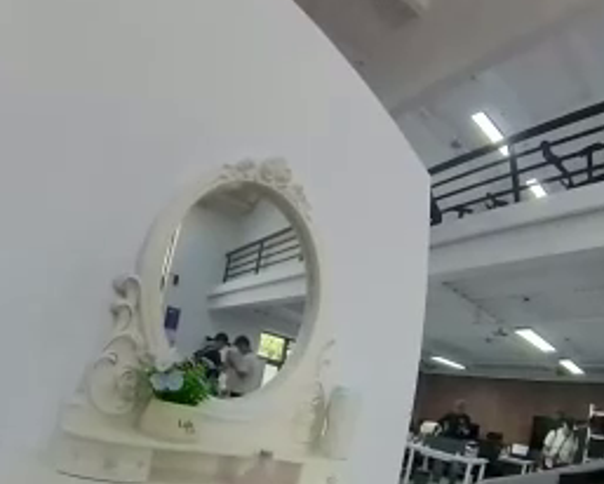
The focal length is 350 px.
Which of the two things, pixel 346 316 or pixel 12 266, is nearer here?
pixel 12 266

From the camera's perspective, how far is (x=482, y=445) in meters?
5.08

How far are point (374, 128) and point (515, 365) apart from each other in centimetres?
613.3

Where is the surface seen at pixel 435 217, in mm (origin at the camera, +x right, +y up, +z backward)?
(1381, 277, -3774)

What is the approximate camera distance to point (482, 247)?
3.13m

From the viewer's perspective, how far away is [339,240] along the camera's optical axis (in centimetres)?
114.5

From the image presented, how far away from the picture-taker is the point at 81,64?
775 millimetres

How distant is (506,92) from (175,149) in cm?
547.8

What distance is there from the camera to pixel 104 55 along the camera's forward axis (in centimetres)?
81.9

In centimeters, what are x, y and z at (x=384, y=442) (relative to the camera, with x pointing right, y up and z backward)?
(30.9, -66.3, -110.0)

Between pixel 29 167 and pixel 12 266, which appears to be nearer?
pixel 12 266

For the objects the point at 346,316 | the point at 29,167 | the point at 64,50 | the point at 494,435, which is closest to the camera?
the point at 29,167

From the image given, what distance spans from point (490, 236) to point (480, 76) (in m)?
2.89

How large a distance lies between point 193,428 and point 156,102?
2.649ft

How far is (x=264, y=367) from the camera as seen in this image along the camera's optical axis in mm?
884

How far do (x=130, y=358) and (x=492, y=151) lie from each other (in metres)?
3.94

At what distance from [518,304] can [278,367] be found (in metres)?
4.38

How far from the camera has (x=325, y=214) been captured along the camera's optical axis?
113.2 centimetres

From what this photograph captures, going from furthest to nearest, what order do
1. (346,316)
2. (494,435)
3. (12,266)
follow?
(494,435) → (346,316) → (12,266)

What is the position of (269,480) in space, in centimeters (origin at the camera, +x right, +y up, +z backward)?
(-4.9, -49.5, -63.5)

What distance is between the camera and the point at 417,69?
467.7 centimetres

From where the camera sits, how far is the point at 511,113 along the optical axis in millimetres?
5158
